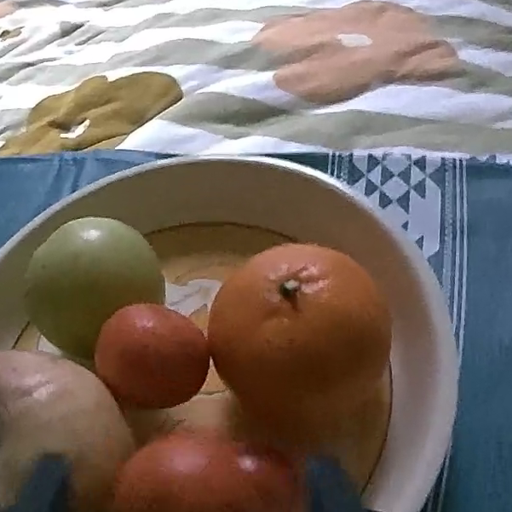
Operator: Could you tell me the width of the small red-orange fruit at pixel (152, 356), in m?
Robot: Around 0.036 meters across.
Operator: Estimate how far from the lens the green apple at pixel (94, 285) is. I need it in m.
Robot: Looks like 0.178 meters.
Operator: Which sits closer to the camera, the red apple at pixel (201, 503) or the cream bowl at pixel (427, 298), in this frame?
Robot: The red apple sits closer.
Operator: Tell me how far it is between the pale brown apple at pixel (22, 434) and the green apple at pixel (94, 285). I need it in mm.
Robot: My estimate is 64 millimeters.
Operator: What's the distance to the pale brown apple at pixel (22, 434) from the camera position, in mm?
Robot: It's 134 millimeters away.
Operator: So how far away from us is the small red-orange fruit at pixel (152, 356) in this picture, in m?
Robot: That's 0.156 meters.
